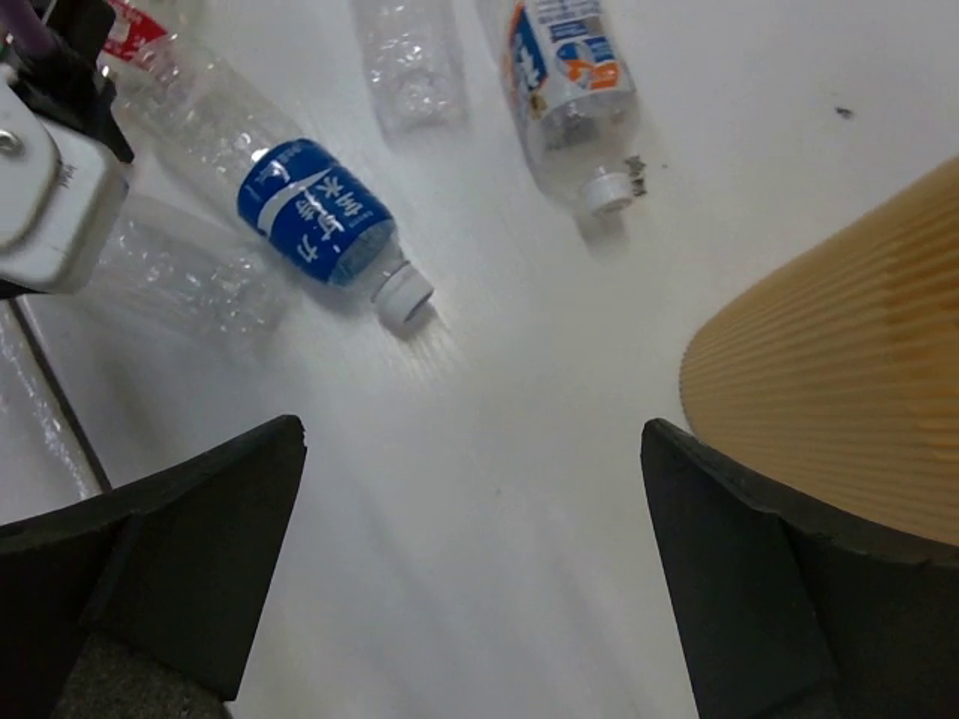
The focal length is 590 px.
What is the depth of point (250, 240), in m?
0.370
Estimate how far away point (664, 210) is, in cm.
39.8
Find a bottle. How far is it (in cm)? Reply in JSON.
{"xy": [221, 135], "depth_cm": 37.8}
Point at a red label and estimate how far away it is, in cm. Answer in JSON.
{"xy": [135, 29], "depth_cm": 33.6}
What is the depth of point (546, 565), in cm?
35.9
